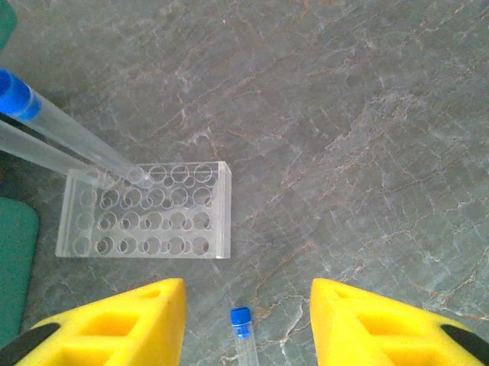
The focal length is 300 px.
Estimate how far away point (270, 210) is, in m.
0.26
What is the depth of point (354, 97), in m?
0.28
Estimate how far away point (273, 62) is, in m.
0.29
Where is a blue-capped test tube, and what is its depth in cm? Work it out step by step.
Pixel: (240, 314)
Opposite edges: (234, 338), (252, 336)
Span in pixels = √((252 − 234)² + (338 − 336)²) = 18 px
Actual span ≈ 1.5 cm
Depth = focal length × actual span / span in pixels = 300 × 1.5 / 18 = 25.0 cm
